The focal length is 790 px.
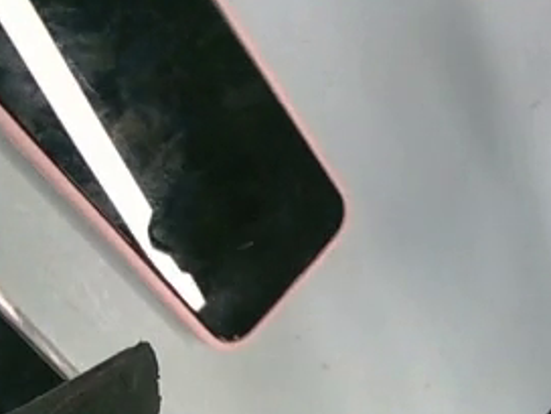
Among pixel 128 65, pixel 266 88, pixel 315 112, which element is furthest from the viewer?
pixel 315 112

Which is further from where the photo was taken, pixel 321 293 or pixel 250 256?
pixel 321 293

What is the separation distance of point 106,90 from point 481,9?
17.7 centimetres

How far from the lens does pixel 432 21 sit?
0.324m

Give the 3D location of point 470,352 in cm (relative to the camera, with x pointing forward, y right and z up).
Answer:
(36.8, 9.4, -6.9)

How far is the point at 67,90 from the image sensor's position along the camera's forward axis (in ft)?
0.770

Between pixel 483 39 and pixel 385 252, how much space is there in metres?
0.104

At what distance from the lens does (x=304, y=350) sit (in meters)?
0.307

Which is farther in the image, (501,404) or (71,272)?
(501,404)

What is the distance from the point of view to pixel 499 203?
36.5 centimetres

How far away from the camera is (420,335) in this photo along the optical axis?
1.133 feet

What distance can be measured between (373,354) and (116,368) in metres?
0.208

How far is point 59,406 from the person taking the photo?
115 mm

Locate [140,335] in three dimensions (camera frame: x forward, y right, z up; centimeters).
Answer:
(26.6, -4.3, -4.2)

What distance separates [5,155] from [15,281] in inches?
1.41

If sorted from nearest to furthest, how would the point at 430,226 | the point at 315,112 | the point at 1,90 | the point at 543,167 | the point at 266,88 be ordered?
1. the point at 1,90
2. the point at 266,88
3. the point at 315,112
4. the point at 430,226
5. the point at 543,167

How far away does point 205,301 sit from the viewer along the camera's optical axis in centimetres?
26.7

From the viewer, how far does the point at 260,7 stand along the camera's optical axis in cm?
27.7

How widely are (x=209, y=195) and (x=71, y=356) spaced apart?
0.216 feet

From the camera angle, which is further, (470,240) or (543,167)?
(543,167)

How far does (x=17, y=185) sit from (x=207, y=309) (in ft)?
0.230

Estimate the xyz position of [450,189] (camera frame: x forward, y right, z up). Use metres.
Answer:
(0.344, 0.078, 0.008)

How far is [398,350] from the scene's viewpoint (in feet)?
1.107
